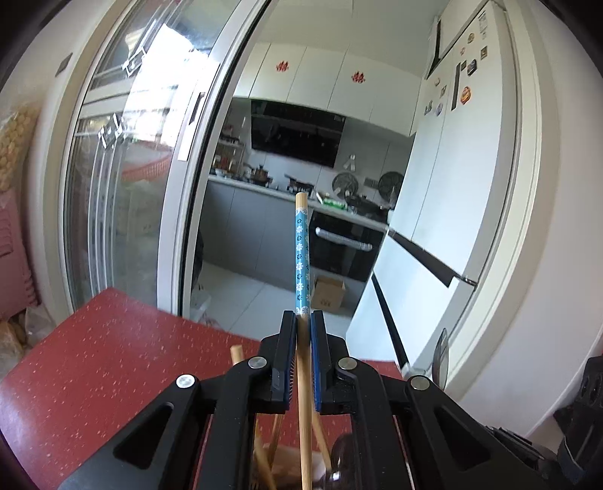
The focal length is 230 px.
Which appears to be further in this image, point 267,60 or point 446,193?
point 267,60

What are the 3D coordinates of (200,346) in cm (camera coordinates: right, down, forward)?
(-20.6, 17.7, 40.8)

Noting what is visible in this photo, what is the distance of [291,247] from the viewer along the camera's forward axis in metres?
1.929

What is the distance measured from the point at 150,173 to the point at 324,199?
1701mm

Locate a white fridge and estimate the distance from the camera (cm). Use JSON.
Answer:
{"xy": [453, 189], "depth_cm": 59.5}

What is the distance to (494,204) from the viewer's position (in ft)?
1.317

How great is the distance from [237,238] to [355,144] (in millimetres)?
1448

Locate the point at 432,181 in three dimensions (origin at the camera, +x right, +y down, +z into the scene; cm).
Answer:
(50.6, -29.9, 77.9)

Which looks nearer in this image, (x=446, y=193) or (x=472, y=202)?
(x=472, y=202)

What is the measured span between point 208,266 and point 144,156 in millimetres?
1678

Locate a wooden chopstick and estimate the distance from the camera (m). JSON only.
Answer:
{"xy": [302, 248], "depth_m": 0.141}

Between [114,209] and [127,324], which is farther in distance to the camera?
[114,209]

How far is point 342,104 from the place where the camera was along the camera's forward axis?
1.656 metres

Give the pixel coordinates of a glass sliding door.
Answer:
(125, 189)

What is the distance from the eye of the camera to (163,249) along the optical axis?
451 millimetres

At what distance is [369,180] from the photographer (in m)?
2.168

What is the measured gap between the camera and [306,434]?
103 mm

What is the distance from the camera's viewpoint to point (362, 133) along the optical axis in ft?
6.635

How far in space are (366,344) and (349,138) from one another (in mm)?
1913

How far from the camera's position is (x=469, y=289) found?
0.461 meters
